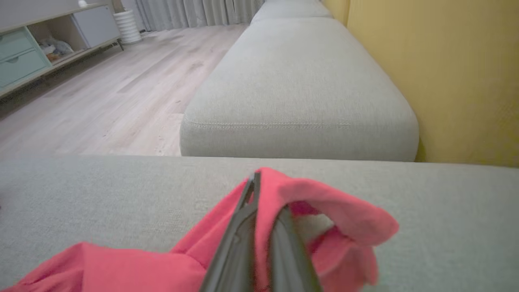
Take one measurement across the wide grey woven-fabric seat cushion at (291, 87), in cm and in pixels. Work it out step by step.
True span ≈ 51.1 cm
Edges: (201, 85), (398, 90)
Apparent span = √((398 − 201)² + (90 − 85)²) = 197 px
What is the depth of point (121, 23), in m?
2.37
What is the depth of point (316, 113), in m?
0.43
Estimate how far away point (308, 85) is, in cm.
48.5
